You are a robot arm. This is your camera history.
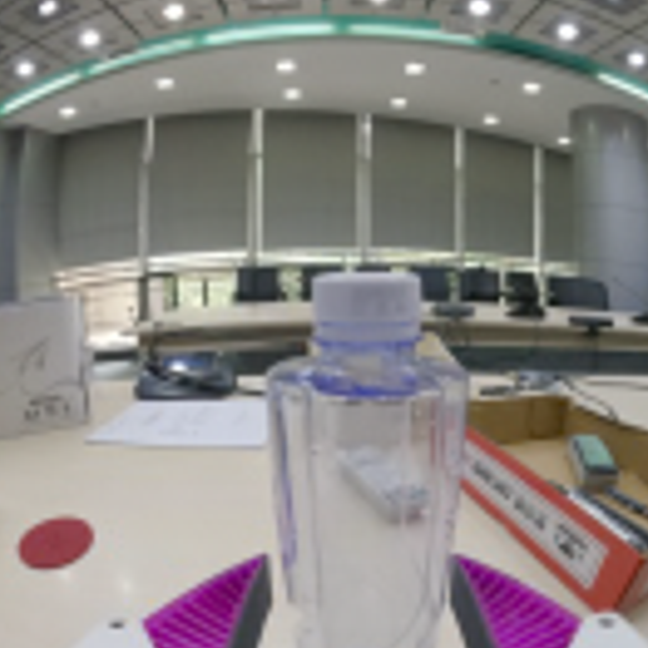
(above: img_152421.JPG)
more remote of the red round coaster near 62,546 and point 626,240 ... point 626,240
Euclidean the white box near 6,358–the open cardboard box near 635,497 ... 0.9 m
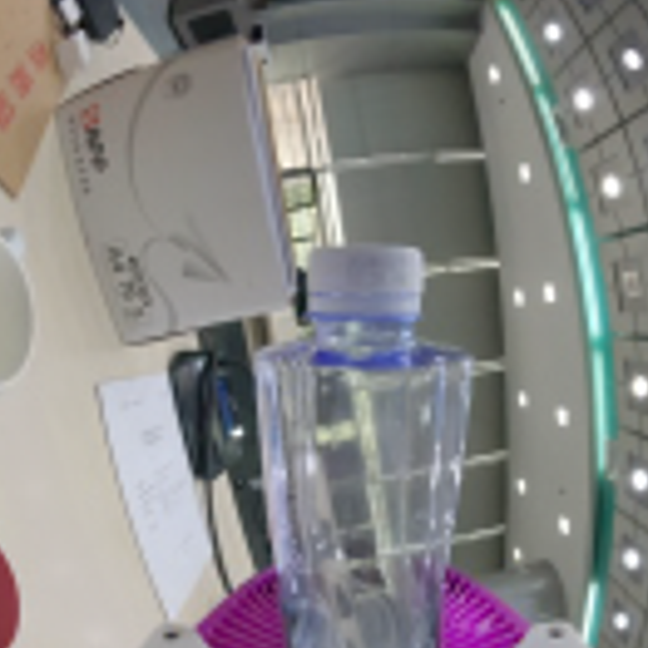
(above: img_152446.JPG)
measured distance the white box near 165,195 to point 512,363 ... 5.4 m
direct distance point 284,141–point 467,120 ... 2.3 m
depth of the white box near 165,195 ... 0.4 m
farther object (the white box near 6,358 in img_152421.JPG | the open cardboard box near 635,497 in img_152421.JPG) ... the white box
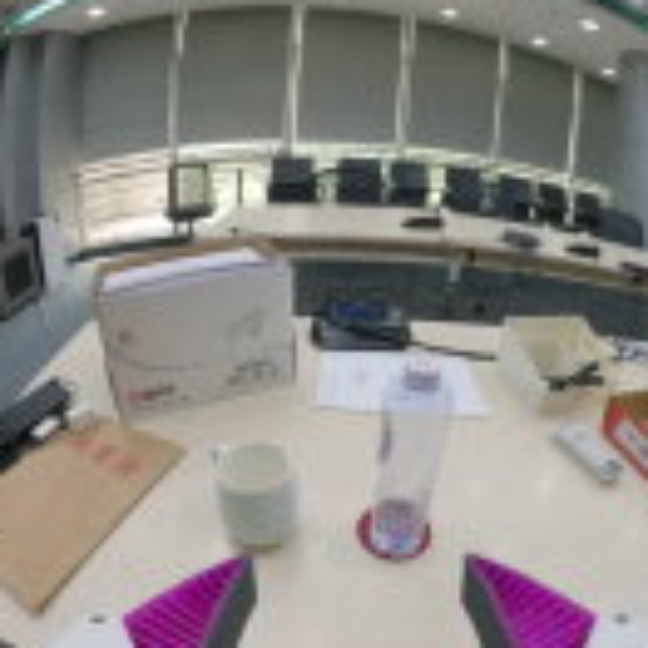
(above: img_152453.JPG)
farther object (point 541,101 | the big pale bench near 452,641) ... point 541,101
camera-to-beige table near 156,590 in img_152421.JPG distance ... 0.3 m
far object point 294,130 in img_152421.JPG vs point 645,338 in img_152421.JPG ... point 294,130 in img_152421.JPG
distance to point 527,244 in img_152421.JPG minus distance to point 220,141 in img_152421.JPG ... 0.8 m
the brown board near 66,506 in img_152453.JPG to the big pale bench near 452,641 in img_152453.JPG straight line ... 0.5 m
